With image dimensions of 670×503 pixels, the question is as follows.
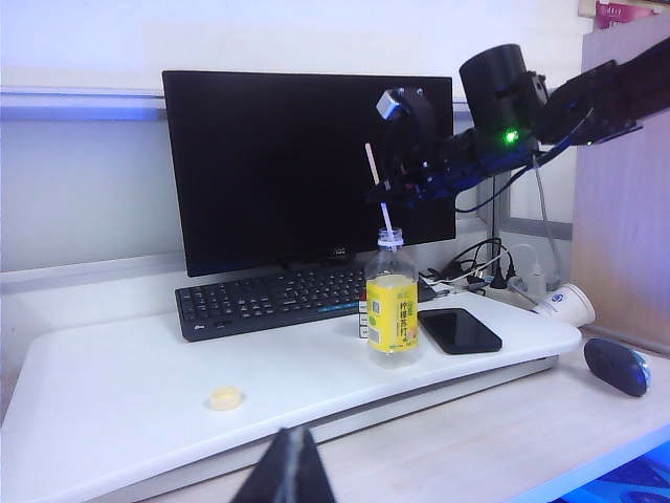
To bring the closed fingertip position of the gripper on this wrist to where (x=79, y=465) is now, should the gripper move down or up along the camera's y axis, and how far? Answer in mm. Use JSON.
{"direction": "down", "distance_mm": 153}

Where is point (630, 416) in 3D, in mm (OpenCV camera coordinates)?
(347, 198, 578)

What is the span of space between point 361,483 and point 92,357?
0.428m

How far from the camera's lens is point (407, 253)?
110.8cm

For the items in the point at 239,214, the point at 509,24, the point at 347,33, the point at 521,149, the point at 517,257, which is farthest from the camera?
the point at 509,24

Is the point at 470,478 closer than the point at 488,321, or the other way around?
the point at 470,478

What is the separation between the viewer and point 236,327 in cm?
73.9

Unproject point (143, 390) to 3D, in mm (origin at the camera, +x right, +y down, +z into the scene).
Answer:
(-239, 164, 571)

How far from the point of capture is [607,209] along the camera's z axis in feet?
2.707

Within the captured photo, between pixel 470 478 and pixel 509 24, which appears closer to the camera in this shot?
pixel 470 478

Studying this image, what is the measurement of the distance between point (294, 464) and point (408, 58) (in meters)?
1.061

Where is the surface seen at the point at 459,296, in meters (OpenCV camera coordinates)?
(0.215, 0.081, 0.889)

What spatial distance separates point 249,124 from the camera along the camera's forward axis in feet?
2.632

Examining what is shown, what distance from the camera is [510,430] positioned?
22.02 inches

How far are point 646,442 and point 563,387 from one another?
0.125 metres

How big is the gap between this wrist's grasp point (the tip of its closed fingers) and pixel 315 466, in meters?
0.010

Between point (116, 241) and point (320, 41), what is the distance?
0.542 m

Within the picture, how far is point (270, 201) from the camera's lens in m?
0.834

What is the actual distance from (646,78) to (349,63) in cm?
68.2

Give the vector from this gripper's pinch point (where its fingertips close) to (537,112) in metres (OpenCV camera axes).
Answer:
(0.186, -0.166, 0.341)

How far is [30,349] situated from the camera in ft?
2.344

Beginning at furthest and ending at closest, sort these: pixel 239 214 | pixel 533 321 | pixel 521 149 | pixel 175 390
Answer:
1. pixel 239 214
2. pixel 533 321
3. pixel 175 390
4. pixel 521 149

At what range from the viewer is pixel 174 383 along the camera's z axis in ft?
1.918

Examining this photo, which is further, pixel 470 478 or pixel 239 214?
pixel 239 214

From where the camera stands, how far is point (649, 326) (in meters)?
0.779

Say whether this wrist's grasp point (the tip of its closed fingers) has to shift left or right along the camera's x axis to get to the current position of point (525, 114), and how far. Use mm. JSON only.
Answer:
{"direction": "right", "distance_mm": 178}

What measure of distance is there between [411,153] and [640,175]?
0.473 meters
